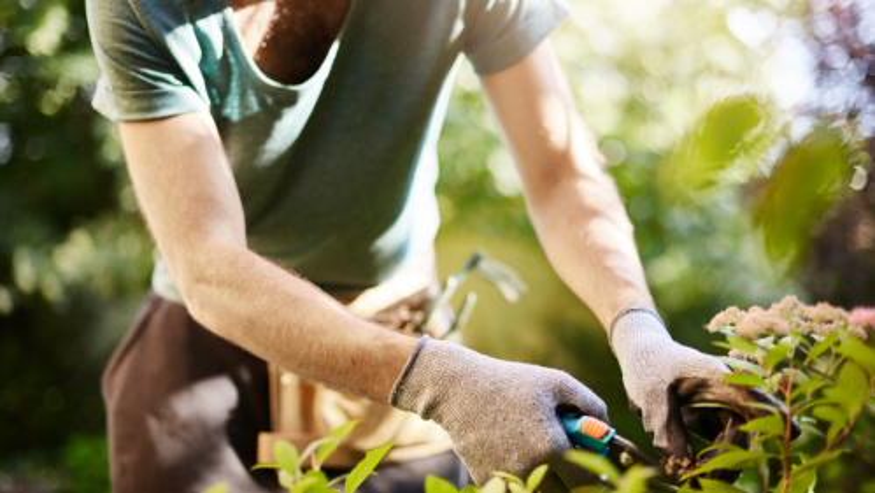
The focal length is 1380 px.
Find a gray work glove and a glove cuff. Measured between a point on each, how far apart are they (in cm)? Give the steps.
Gray work glove: pixel (497, 411), depth ≈ 108.4 cm
Glove cuff: pixel (407, 371), depth ≈ 113.1 cm
Gap across the image ≈ 7.6 cm
Depth gap = 113.1 - 108.4 = 4.7 cm
Straight-line distance = √(gap across the image² + depth gap²) = √(7.6² + 4.7²) = 8.9 cm
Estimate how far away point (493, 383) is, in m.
1.10
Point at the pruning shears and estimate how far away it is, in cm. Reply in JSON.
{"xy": [609, 444], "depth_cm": 105.8}
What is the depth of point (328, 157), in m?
1.50
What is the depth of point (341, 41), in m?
1.45
